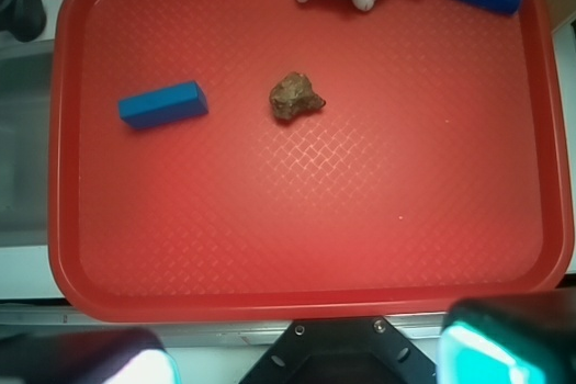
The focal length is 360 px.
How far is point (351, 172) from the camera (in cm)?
28.4
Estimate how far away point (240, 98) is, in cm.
28.6
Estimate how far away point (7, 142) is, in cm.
27.9
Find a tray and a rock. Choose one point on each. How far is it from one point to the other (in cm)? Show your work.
Tray: pixel (309, 241), depth: about 27.9 cm
Rock: pixel (296, 94), depth: about 26.8 cm
Difference in the image plane: about 11.0 cm
Depth difference = 27.9 - 26.8 = 1.1 cm
Distance = sqrt(difference in the image plane^2 + depth difference^2) = sqrt(11.0^2 + 1.1^2) = 11.1 cm
